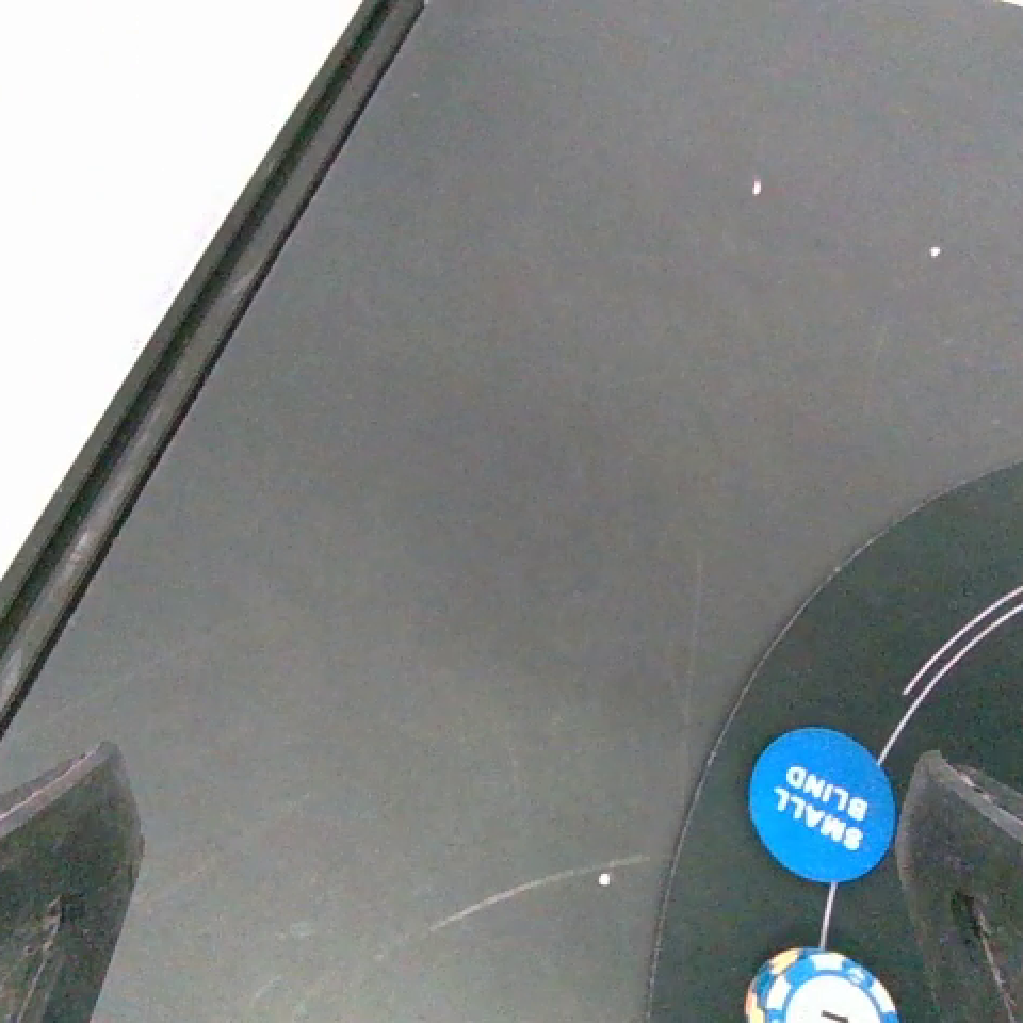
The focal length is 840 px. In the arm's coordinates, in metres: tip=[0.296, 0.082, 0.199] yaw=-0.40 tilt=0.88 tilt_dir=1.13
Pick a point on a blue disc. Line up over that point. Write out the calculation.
Blue disc: pixel (823, 802)
Where the gripper would land: (492, 865)
Error right in the image: about 0.109 m
Error up in the image: about 0.020 m
Image right, in the arm's axes = (cos(yaw), sin(yaw)) = (cos(-0.40), sin(-0.40)) = (0.921, -0.389)
Image up, in the arm's axes = (-sin(yaw), cos(yaw)) = (0.389, 0.921)
Move = error right * image right + error up * image up = 0.109 * (0.921, -0.389) + 0.020 * (0.389, 0.921) = (0.108, -0.024) m
Target = tip + move = (0.296, 0.082) + (0.108, -0.024) = (0.404, 0.058) m
Distance to move = sqrt(0.108^2 + (-0.024)^2) = 0.111 m
Lined up before moving (within 0.02 m)? 0.111 >= 0.02, so no
